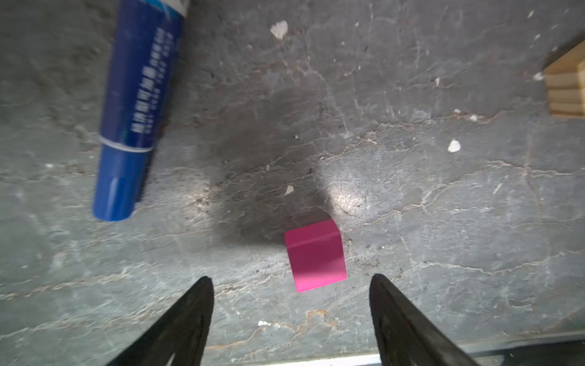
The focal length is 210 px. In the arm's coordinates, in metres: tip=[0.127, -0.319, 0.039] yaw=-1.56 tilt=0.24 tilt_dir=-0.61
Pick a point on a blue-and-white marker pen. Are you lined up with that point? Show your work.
Blue-and-white marker pen: pixel (149, 19)
Going straight down, the gripper lands at: (282, 249)
Offset right in the picture: about -0.047 m
Offset up in the picture: about 0.104 m
Picture right, in the arm's axes = (cos(yaw), sin(yaw)) = (cos(-1.56), sin(-1.56)) = (0.011, -1.000)
Picture up, in the arm's axes = (-sin(yaw), cos(yaw)) = (1.000, 0.011)
Move = offset right * picture right + offset up * picture up = -0.047 * (0.011, -1.000) + 0.104 * (1.000, 0.011) = (0.103, 0.048) m
Goal = tip + move = (0.127, -0.319) + (0.103, 0.048) = (0.230, -0.271) m
Length of the move = sqrt(0.103^2 + 0.048^2) = 0.114 m
Lined up (within 0.02 m)? 0.114 >= 0.02, so no
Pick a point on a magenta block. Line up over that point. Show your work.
Magenta block: pixel (313, 242)
Going straight down, the gripper lands at: (282, 249)
Offset right in the picture: about 0.015 m
Offset up in the picture: about 0.013 m
Picture right, in the arm's axes = (cos(yaw), sin(yaw)) = (cos(-1.56), sin(-1.56)) = (0.011, -1.000)
Picture up, in the arm's axes = (-sin(yaw), cos(yaw)) = (1.000, 0.011)
Move = offset right * picture right + offset up * picture up = 0.015 * (0.011, -1.000) + 0.013 * (1.000, 0.011) = (0.013, -0.015) m
Goal = tip + move = (0.127, -0.319) + (0.013, -0.015) = (0.140, -0.334) m
Length of the move = sqrt(0.013^2 + (-0.015)^2) = 0.01985 m
Lined up before moving (within 0.02 m)? 0.01985 < 0.02, so yes
